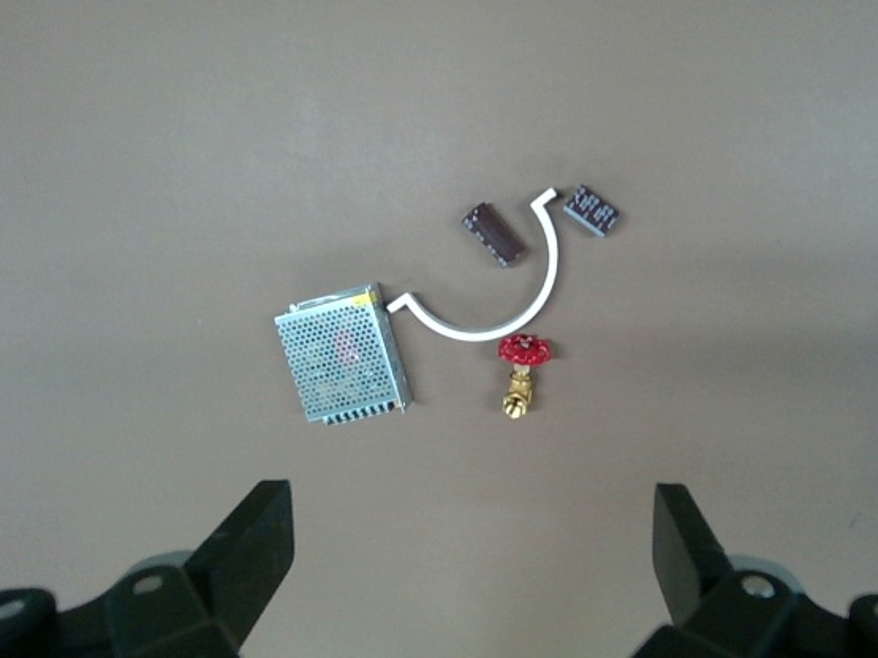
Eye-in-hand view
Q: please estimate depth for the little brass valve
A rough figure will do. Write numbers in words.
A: fifty-eight centimetres
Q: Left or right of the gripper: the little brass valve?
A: right
